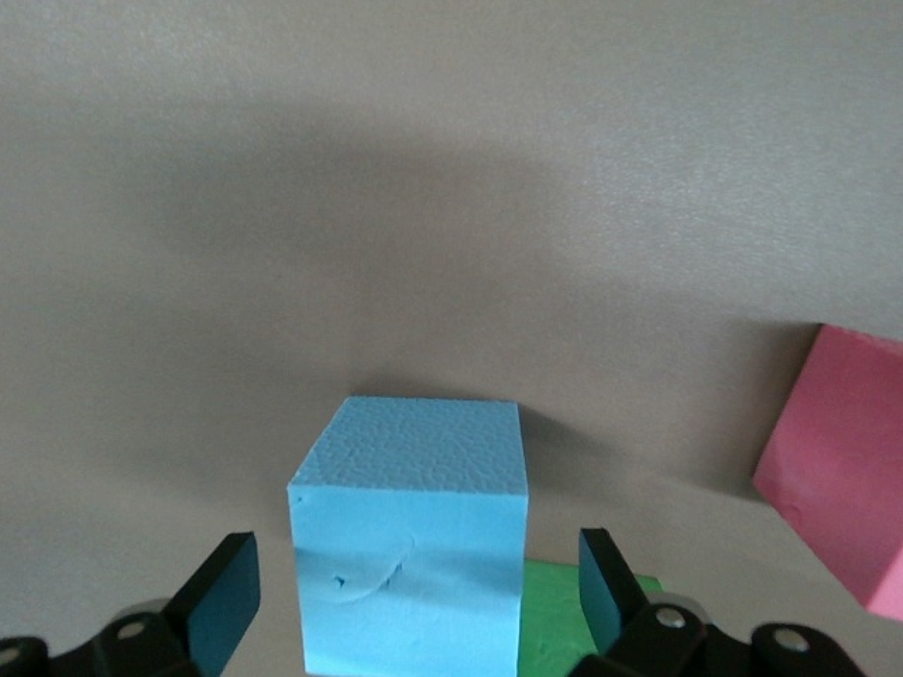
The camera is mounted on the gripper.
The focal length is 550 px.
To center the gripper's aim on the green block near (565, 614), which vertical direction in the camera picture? down
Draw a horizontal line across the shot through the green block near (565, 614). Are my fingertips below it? no
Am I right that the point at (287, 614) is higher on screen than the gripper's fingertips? no
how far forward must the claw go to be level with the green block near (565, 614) 1.4 cm
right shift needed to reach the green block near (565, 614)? yes
